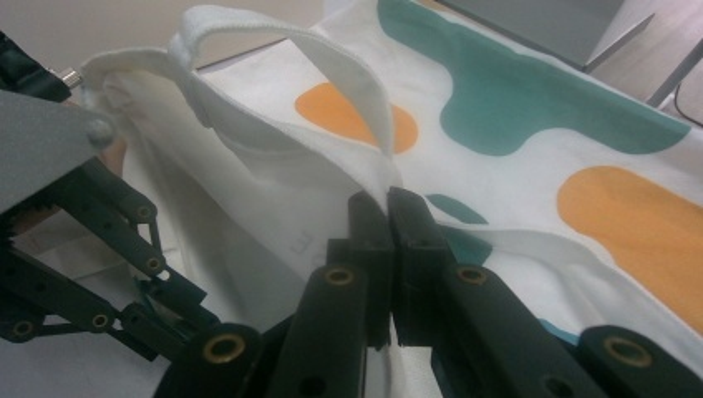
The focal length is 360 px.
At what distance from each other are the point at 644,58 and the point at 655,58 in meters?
0.061

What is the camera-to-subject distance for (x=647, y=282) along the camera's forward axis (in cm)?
18.3

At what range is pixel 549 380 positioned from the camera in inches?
1.88

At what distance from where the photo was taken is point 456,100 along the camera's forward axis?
0.267m

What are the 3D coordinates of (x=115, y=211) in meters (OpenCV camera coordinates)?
(-0.086, 0.005, 0.130)

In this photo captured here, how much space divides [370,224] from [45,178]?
8.9cm

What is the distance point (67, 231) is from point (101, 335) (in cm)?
7.5

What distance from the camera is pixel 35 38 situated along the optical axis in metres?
0.229

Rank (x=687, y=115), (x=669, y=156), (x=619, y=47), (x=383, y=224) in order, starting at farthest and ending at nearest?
1. (x=619, y=47)
2. (x=687, y=115)
3. (x=669, y=156)
4. (x=383, y=224)

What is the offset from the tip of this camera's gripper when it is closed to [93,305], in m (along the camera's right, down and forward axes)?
(-0.104, 0.033, 0.020)

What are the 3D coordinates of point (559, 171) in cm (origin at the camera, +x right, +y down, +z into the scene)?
(13.4, -1.7, 23.0)

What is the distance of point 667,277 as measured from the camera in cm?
18.4

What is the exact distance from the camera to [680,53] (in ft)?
5.645

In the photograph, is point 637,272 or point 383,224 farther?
point 637,272

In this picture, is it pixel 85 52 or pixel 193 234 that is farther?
pixel 85 52

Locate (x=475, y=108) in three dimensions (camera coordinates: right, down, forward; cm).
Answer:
(9.0, -6.5, 26.0)

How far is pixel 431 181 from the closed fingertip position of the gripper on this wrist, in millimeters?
127

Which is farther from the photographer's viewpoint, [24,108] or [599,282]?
[599,282]

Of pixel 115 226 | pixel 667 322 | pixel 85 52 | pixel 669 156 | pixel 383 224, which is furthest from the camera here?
pixel 85 52

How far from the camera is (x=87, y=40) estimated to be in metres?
0.247

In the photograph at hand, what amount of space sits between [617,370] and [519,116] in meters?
0.227

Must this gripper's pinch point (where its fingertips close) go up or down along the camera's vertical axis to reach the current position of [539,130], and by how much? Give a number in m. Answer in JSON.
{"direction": "up", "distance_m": 0.053}

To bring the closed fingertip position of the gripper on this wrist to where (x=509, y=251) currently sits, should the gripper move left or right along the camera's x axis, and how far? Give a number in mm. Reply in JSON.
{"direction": "right", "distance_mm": 80}

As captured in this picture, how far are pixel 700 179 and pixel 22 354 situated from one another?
362mm

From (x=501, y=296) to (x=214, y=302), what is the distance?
16.1 cm

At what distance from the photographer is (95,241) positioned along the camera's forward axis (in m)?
0.207

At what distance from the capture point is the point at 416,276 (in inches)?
3.02
